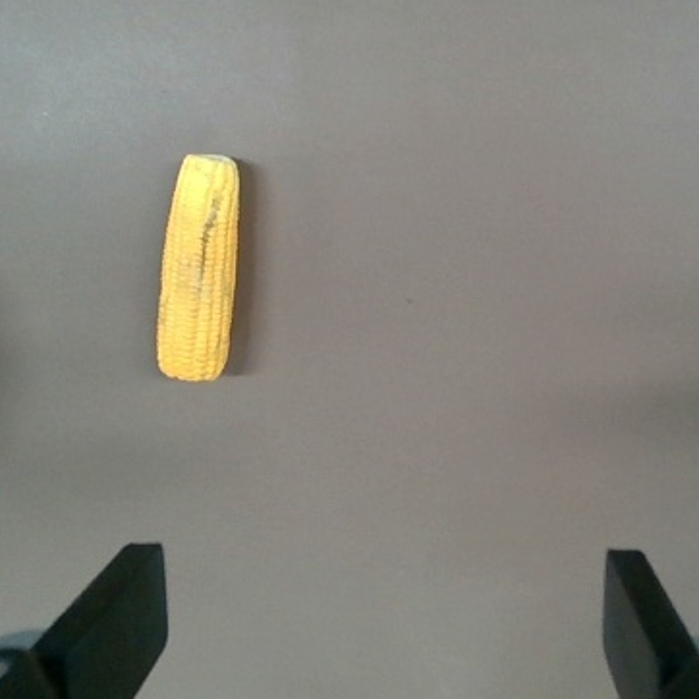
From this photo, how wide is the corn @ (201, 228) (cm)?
4.8 centimeters
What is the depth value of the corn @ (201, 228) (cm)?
48.7 centimeters
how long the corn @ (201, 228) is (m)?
0.151 meters
